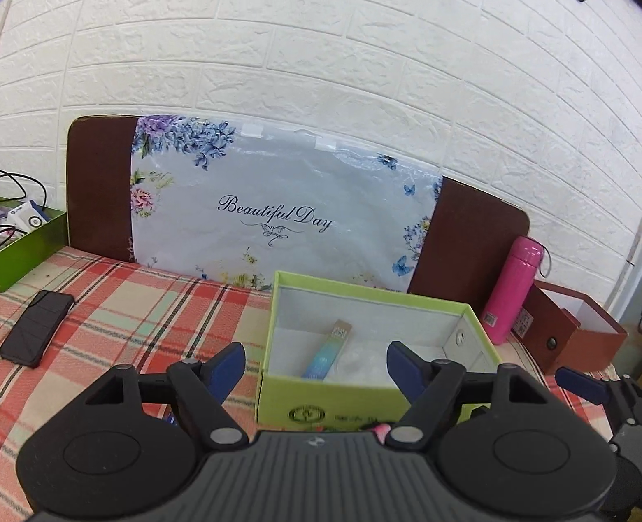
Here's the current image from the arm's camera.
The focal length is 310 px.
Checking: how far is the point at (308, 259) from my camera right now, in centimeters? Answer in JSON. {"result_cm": 48.5}
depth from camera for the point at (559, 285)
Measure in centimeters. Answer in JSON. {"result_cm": 56.1}
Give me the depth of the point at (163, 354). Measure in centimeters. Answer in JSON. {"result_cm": 31.8}
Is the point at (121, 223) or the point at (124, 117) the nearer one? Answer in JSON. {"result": "point at (124, 117)"}
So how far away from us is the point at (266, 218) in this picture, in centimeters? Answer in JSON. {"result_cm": 45.4}
